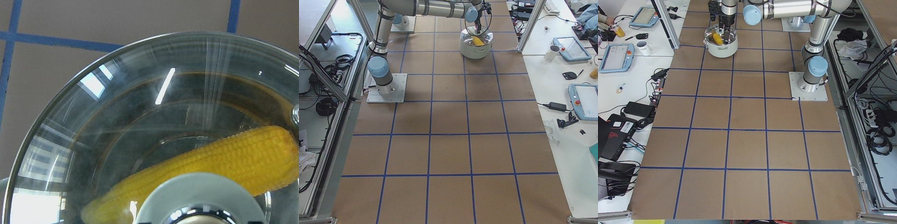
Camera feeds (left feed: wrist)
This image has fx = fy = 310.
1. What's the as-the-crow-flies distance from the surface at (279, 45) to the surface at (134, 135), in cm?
18.6cm.
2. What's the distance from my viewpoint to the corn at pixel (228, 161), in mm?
230mm.
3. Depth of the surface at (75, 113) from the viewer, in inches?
8.3in.
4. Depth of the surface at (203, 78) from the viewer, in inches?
9.0in.
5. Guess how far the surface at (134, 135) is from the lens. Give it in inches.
10.3in.
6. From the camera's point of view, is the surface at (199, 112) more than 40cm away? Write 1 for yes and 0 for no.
0
